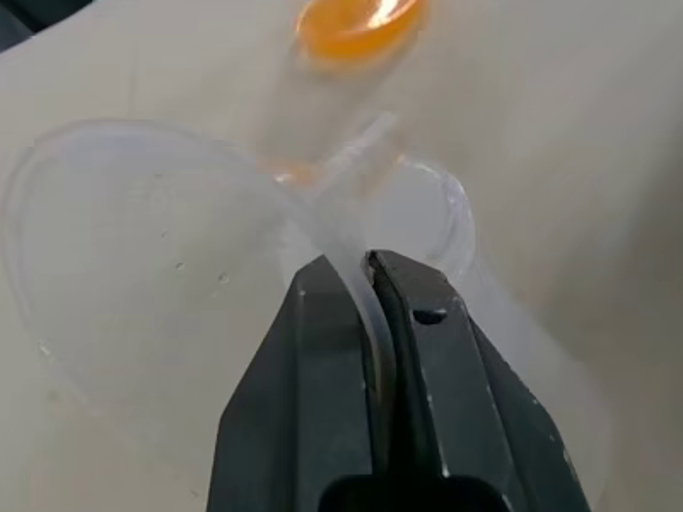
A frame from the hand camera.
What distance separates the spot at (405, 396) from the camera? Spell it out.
Seven centimetres
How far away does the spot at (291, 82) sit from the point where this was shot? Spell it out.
Forty-six centimetres
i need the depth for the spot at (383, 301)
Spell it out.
Eight centimetres
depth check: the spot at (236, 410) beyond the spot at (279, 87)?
No
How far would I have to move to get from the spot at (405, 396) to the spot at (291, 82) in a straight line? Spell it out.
Forty-two centimetres
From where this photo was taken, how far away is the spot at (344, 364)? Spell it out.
Seven centimetres
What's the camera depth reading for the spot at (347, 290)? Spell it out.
Eight centimetres
